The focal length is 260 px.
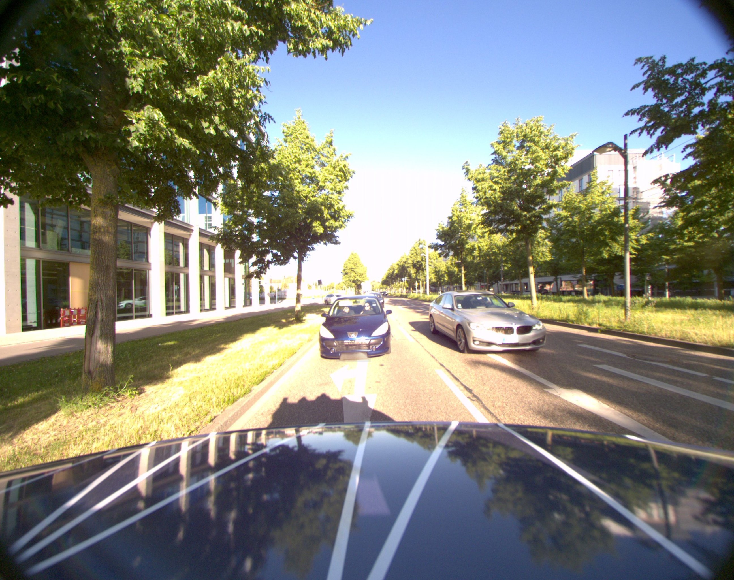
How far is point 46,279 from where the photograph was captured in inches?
565

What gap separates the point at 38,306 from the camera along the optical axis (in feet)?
46.2

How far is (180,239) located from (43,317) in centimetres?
1098

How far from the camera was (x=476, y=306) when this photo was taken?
7.95m

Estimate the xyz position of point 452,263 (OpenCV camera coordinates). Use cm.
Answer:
(1737, -609, 5336)

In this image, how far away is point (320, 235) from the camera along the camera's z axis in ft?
38.5

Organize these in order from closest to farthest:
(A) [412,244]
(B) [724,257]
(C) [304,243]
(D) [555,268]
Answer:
(C) [304,243], (B) [724,257], (D) [555,268], (A) [412,244]

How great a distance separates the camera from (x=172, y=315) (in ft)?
70.2

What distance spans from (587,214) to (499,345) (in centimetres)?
2583

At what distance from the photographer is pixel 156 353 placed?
7.35m

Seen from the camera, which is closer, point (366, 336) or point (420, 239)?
point (366, 336)

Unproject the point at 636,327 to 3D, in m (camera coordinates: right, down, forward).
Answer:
(7.95, 1.02, 7.64)

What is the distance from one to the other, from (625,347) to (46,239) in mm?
24957

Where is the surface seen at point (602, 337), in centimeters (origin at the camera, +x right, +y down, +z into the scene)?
(739, 141, 815)

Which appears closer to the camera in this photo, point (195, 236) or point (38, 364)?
point (38, 364)

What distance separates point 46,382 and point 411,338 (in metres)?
8.68

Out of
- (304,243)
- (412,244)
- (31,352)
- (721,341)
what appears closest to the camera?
(721,341)

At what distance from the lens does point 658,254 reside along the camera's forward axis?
2519 centimetres

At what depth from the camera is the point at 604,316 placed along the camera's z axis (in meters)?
10.8

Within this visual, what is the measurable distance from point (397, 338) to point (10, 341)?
14168 mm

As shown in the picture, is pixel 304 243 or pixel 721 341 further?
pixel 304 243

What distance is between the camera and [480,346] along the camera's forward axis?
19.5 ft

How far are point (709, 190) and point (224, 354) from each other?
505 inches
